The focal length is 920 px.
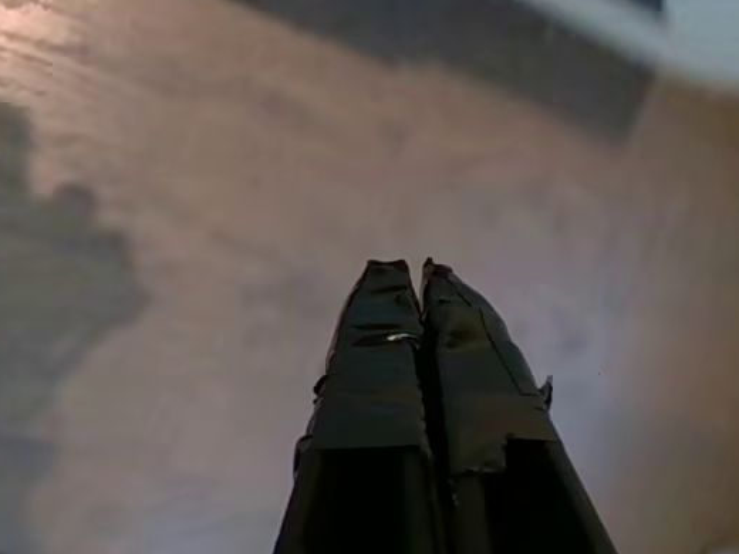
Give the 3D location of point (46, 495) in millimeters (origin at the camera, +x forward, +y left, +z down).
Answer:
(583, 214, 143)

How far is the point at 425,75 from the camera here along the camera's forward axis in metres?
0.618

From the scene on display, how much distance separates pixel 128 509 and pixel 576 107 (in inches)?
16.61

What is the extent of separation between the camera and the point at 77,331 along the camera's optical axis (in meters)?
0.568

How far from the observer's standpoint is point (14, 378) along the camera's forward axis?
55.9cm

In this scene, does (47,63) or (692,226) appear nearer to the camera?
(47,63)

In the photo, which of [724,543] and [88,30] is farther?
[724,543]

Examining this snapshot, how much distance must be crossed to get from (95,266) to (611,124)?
380 millimetres

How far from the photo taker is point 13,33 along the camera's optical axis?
0.517 metres

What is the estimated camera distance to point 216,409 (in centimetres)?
61.6

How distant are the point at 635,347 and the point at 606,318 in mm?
43

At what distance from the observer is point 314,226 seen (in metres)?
0.613

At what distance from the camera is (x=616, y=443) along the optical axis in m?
0.763

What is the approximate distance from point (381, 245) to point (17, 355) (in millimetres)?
250

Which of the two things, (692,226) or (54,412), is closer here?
(54,412)

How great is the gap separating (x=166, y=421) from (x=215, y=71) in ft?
0.751

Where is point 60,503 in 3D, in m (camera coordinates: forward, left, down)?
(0.587, 0.206, 0.150)

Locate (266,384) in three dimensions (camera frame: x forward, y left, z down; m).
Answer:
(0.626, 0.072, 0.074)

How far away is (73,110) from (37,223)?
0.071 meters

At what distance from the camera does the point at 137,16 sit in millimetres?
541

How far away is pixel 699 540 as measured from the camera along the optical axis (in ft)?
2.711
